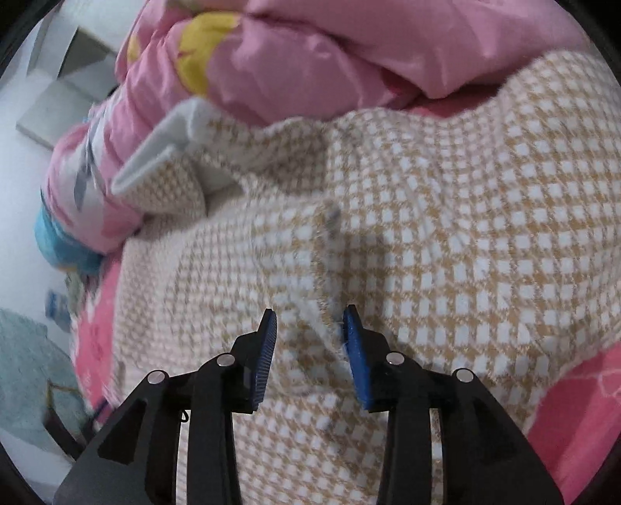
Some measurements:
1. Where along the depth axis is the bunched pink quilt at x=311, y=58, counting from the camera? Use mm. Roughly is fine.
130mm
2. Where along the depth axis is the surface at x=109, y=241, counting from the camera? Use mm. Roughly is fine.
345mm
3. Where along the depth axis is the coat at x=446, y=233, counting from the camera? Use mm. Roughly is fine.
109mm
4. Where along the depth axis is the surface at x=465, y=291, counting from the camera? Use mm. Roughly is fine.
93mm
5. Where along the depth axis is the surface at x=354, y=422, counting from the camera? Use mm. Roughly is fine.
100mm
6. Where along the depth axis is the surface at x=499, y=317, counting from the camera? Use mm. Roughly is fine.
78mm
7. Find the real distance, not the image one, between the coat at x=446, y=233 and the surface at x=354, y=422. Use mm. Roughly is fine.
108mm
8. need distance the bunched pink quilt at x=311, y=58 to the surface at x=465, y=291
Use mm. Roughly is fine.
179mm
